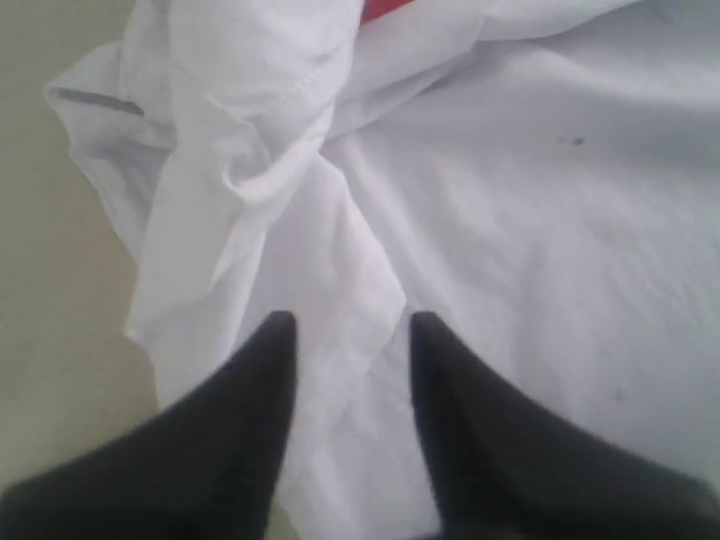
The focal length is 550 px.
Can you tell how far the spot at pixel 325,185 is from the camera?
roughly 9.8 inches

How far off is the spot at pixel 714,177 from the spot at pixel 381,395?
roughly 7.5 inches

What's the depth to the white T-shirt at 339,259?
roughly 9.6 inches

